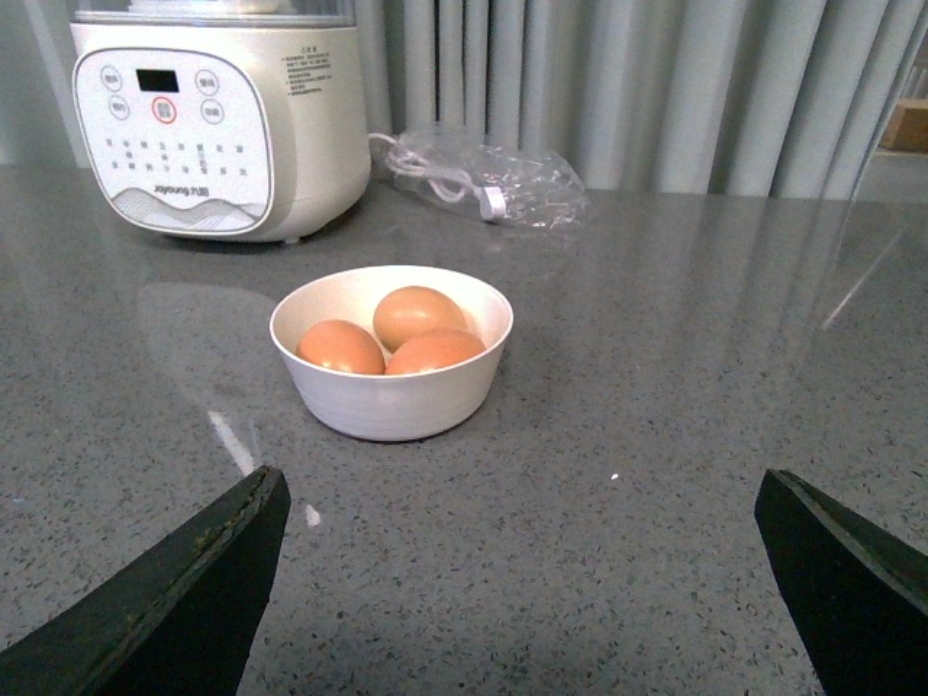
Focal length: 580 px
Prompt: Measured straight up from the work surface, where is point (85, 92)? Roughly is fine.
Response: Its height is 124 mm.

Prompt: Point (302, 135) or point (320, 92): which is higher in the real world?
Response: It's point (320, 92).

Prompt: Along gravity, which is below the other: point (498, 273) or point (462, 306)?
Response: Point (498, 273) is lower.

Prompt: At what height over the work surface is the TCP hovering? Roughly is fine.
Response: The tips are 107 mm up.

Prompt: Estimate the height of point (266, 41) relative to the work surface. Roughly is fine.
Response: Its height is 158 mm.

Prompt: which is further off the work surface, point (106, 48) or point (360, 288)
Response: Point (106, 48) is higher.

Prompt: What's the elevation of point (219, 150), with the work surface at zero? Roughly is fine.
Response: Its height is 88 mm.

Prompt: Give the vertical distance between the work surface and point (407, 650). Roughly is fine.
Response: Its height is 0 mm.

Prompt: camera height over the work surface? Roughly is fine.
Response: It's 177 mm up.

